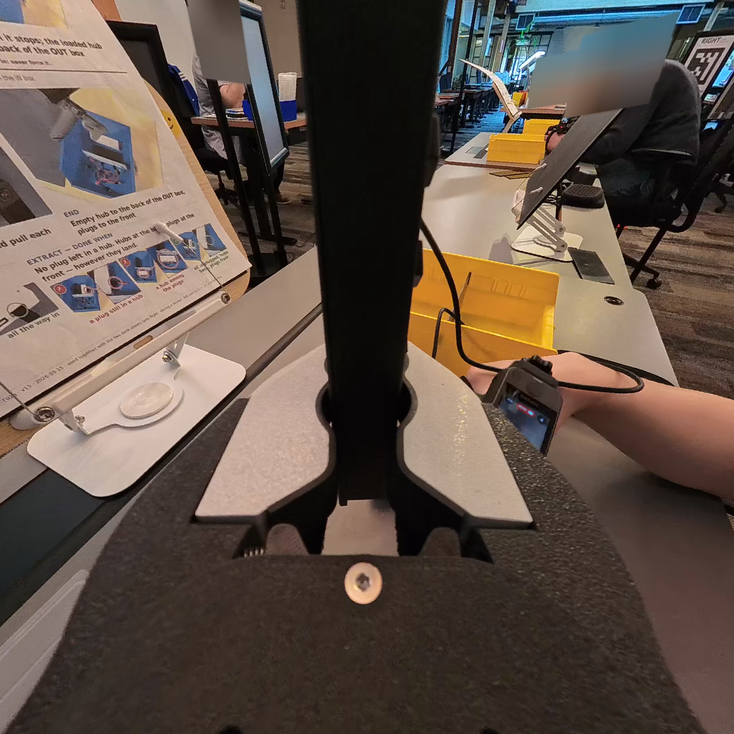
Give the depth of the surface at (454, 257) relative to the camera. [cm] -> Depth: 54.4 centimeters.
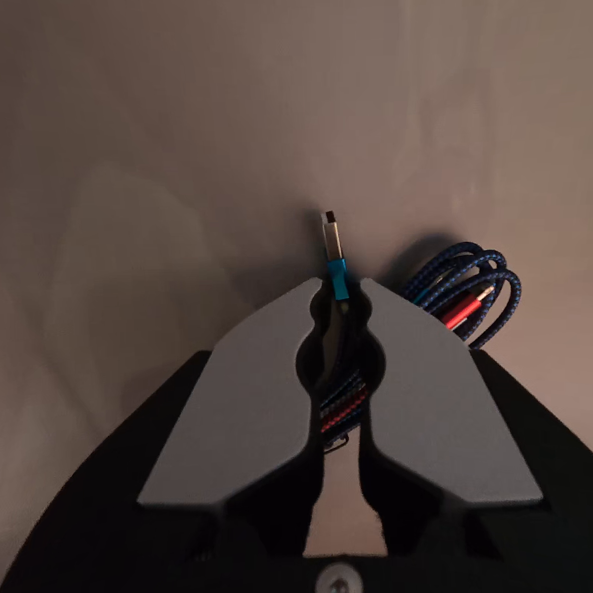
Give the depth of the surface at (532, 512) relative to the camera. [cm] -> Depth: 5.8 centimeters.
